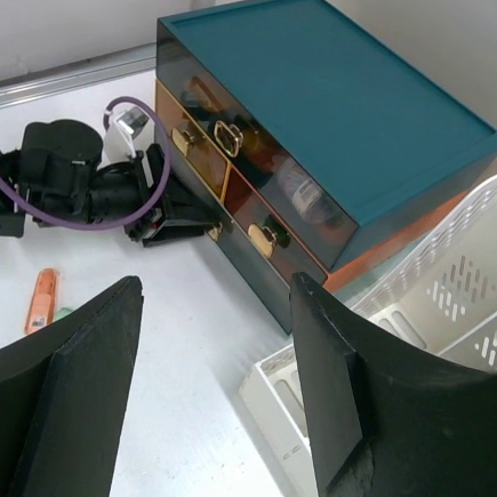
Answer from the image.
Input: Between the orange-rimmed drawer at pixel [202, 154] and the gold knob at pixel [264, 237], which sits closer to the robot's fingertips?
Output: the gold knob
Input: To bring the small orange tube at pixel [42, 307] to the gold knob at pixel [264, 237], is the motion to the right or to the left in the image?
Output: right
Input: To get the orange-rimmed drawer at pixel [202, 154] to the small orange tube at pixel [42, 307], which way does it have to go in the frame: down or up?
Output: down
